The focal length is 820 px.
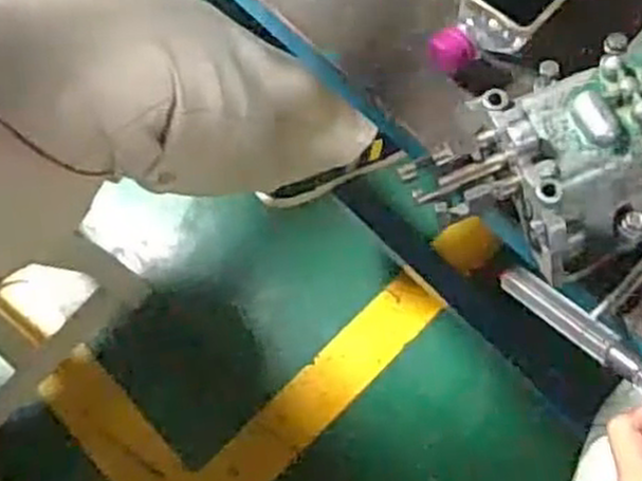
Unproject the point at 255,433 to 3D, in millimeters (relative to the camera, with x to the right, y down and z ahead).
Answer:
(-85, 274, 1243)

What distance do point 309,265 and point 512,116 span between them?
0.82m

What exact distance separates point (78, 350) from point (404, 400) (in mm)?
464

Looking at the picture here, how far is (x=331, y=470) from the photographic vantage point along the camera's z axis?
1.22m

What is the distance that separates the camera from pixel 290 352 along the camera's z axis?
1252mm

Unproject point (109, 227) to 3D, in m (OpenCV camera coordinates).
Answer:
(-0.314, -0.024, 1.341)

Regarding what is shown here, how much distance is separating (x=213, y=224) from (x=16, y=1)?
815mm

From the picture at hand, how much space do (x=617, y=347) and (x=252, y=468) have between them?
857mm

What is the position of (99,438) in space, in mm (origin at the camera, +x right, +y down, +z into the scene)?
(-296, 270, 1244)

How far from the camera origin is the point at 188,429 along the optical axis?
1.25 m

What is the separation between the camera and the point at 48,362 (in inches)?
48.86

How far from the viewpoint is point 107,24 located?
52.1 centimetres

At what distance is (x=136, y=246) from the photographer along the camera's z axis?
135.9 cm

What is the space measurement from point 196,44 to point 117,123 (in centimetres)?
7.6

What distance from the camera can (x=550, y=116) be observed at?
1.590 feet

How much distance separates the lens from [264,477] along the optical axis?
123.2cm

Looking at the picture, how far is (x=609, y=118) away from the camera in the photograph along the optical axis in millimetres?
469
